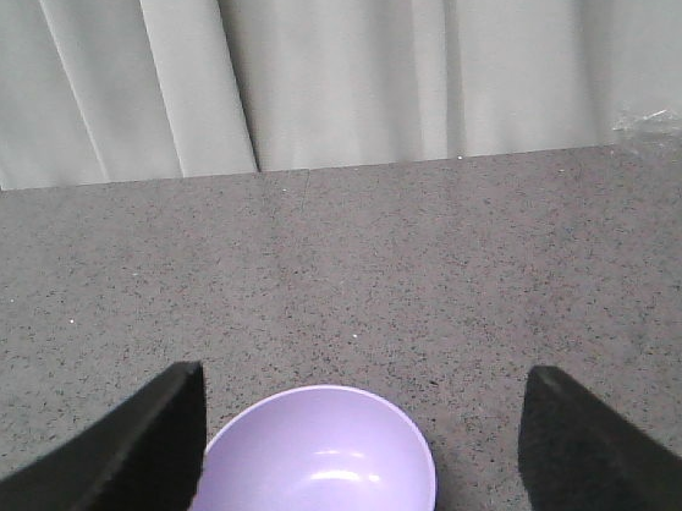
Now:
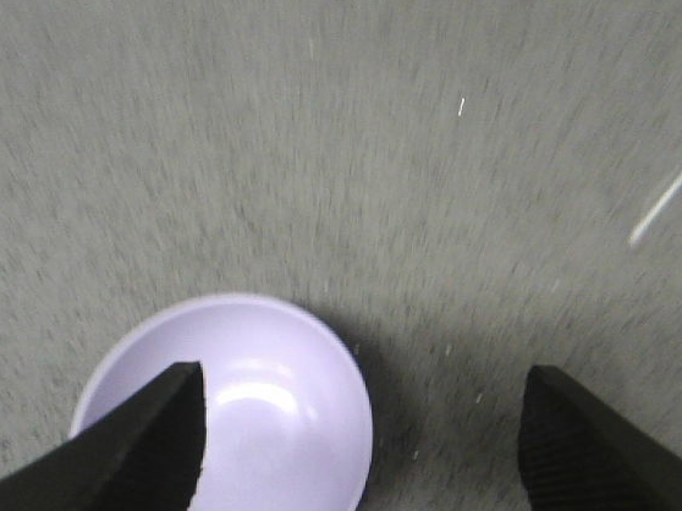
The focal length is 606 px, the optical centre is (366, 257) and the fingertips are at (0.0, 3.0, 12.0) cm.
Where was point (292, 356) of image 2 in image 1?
[367, 439]
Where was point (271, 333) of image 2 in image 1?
[351, 416]
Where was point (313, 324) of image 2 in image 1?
[385, 400]
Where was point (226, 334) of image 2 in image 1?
[314, 418]
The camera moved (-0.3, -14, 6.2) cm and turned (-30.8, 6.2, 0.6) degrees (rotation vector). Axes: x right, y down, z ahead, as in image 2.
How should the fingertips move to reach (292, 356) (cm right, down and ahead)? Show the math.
In image 1: (367, 439)
Lens distortion: small
Without the rotation = (367, 439) rotated by (30.8, -6.2, -0.6) degrees = (300, 105)
Parallax in y = 105 - 356 = -251 px
Pixels from centre = 105 - 257 = -152 px
Depth = (focal length * move down - pixels from centre * move ahead) / parallax = (606 * (-14) - (-152) * 6.2) / (-251) = (-8484 - (-942.4)) / (-251) = -7541.6 / (-251) = 30.0 cm
Right of the camera = (x - centre x) * depth / focal length = (292 - 366) * 30.0 / 606 = -3.7 cm
Down from the camera = (y - centre y) * depth / focal length = (356 - 257) * 30.0 / 606 = 4.9 cm
From the fingertips = (right, down, depth) - fingertips = (-3.7, 4.9, 30.0) - (0.0, 3.0, 12.0) = (-3.7, 1.9, 18.0) cm
Would the fingertips close on that exact spot? no
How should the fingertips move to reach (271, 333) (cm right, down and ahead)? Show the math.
In image 1: (351, 416)
Lens distortion: small
Without the rotation = (351, 416) rotated by (30.8, -6.2, -0.6) degrees = (283, 82)
Parallax in y = 82 - 333 = -251 px
Pixels from centre = 82 - 257 = -175 px
Depth = (focal length * move down - pixels from centre * move ahead) / parallax = (606 * (-14) - (-175) * 6.2) / (-251) = (-8484 - (-1085)) / (-251) = -7399 / (-251) = 29.5 cm
Right of the camera = (x - centre x) * depth / focal length = (271 - 366) * 29.5 / 606 = -4.6 cm
Down from the camera = (y - centre y) * depth / focal length = (333 - 257) * 29.5 / 606 = 3.7 cm
From the fingertips = (right, down, depth) - fingertips = (-4.6, 3.7, 29.5) - (0.0, 3.0, 12.0) = (-4.6, 0.7, 17.5) cm
Would the fingertips close on that exact spot? no
